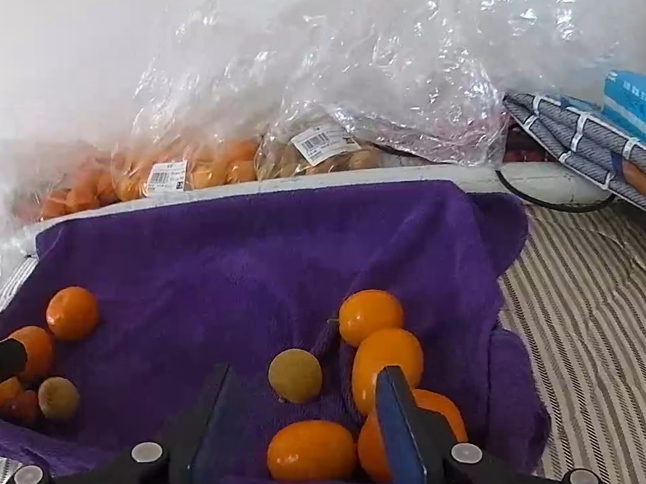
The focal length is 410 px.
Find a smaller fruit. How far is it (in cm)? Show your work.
Position in the image: (296, 379)
Opposite edges: (295, 348), (295, 403)
Size in pixels = 403 - 348 = 55 px
Physical size ≈ 2.7 cm
Distance from the camera = focal length * physical size / size in pixels = 410 * 2.7 / 55 = 20.1 cm
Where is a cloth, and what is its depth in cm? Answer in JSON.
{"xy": [234, 281], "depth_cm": 26.7}
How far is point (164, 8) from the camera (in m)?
0.35
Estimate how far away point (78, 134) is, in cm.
43.6
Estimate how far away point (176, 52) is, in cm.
37.1
